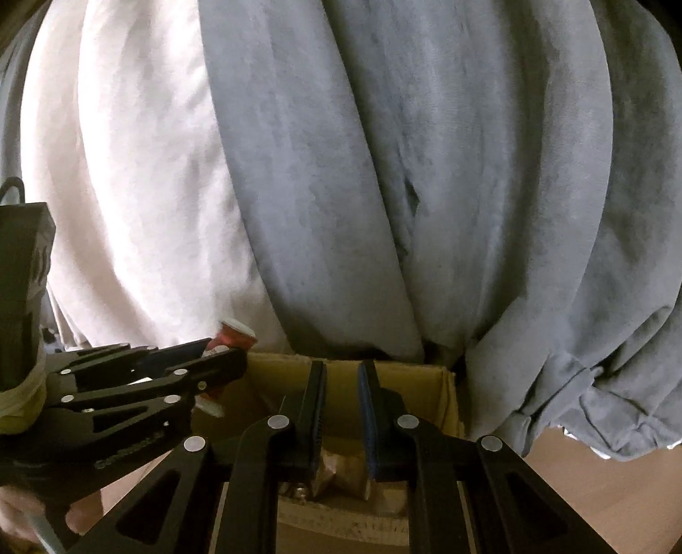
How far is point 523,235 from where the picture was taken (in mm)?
153

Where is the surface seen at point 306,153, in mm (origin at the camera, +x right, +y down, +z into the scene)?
(-24, -85, 178)

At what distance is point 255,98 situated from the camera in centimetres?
19.2

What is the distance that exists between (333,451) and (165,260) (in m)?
0.29

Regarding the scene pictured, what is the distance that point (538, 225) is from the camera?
0.13 metres

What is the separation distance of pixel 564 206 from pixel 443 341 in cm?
17.0

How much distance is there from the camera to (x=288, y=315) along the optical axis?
0.32 metres

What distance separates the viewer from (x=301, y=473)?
0.196 feet

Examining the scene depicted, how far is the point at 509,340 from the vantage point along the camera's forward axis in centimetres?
17.4

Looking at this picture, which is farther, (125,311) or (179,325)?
(125,311)

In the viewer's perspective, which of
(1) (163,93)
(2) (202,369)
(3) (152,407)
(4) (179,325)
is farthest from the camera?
(4) (179,325)

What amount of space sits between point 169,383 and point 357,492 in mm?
257

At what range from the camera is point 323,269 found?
234 mm

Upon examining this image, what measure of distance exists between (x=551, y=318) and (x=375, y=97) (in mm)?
184

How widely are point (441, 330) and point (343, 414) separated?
0.15 metres

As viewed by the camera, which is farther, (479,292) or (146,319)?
(146,319)

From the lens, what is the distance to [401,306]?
220 mm

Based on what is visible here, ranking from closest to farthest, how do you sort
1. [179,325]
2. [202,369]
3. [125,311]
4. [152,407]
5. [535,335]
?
[152,407], [202,369], [535,335], [179,325], [125,311]

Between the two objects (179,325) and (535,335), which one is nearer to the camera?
(535,335)

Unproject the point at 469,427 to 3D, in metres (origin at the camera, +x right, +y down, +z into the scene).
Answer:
(0.140, 0.161, 0.246)

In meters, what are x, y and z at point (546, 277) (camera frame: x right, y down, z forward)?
(0.123, -0.002, 0.134)

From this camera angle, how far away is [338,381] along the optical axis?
0.27 meters

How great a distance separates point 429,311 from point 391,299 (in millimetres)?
37
